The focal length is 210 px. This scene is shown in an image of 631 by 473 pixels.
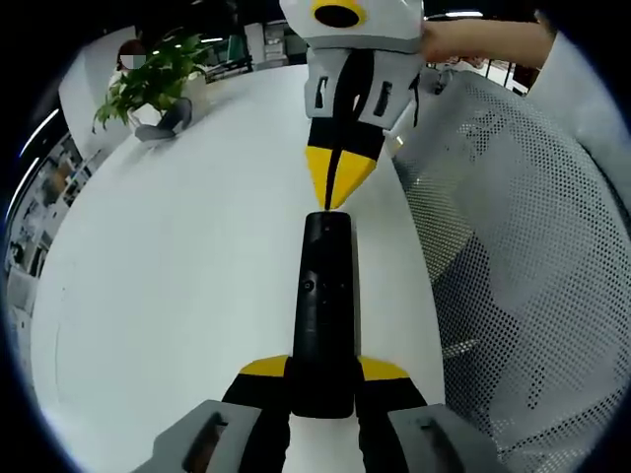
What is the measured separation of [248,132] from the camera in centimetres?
29.3

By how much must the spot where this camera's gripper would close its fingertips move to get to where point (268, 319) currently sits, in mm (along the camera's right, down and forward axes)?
(-38, -5, 13)

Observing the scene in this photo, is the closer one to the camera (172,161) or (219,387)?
(219,387)

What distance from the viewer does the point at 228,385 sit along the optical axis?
110mm

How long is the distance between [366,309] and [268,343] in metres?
0.071

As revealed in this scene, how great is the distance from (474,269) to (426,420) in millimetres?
152

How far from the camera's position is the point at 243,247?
0.554 feet

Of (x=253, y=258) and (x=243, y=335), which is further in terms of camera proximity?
(x=253, y=258)

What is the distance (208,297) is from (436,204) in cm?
23.0

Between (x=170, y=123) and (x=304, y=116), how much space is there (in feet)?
1.234

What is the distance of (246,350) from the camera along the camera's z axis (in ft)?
0.409

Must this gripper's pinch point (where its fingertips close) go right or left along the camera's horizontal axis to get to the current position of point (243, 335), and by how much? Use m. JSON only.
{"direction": "left", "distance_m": 0.056}

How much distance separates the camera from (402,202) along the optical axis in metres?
0.194

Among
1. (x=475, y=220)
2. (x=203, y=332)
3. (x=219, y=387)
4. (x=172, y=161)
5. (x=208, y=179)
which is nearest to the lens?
(x=219, y=387)

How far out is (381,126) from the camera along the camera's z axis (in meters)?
0.107

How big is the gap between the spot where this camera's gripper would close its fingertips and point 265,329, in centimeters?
4.1

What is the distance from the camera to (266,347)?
127mm

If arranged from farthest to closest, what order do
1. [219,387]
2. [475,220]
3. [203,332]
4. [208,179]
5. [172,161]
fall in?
[172,161]
[208,179]
[475,220]
[203,332]
[219,387]

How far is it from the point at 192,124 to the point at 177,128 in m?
0.042

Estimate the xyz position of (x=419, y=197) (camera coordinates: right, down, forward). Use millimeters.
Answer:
(102, -63, 208)

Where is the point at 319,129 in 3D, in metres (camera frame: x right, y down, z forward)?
(-0.005, -0.085, 0.123)

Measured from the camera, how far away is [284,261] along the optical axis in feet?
0.529

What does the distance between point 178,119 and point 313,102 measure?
0.493 m

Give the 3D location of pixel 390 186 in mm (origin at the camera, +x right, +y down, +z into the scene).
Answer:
(68, -72, 206)

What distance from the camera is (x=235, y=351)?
0.407ft

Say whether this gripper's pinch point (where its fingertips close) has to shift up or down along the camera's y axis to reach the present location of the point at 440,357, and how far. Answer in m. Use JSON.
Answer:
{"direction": "down", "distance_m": 0.022}

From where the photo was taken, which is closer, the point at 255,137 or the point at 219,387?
the point at 219,387
